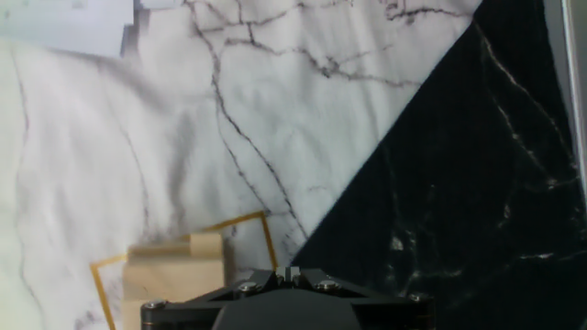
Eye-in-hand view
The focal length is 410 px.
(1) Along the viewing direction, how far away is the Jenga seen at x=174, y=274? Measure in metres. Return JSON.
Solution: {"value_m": 0.312}
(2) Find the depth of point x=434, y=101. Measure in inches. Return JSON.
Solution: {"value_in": 16.5}
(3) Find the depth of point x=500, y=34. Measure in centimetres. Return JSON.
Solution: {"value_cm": 41.7}
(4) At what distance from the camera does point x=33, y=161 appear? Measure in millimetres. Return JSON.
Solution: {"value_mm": 385}
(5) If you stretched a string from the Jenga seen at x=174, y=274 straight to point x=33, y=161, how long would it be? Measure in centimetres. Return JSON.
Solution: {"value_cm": 18.8}
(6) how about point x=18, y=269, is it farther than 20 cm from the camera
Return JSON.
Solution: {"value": true}
